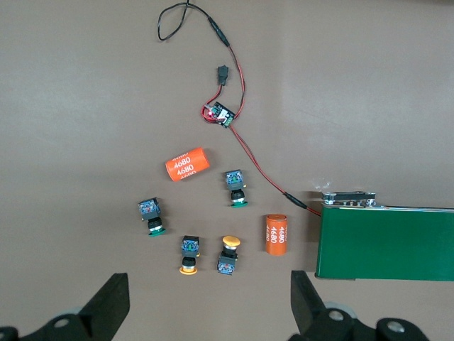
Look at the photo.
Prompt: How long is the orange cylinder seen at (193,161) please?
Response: My estimate is 0.083 meters.

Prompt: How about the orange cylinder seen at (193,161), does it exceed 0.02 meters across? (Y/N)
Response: Y

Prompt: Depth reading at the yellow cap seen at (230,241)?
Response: Its depth is about 0.597 meters.

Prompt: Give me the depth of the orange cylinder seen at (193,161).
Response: It's roughly 0.554 meters from the lens.

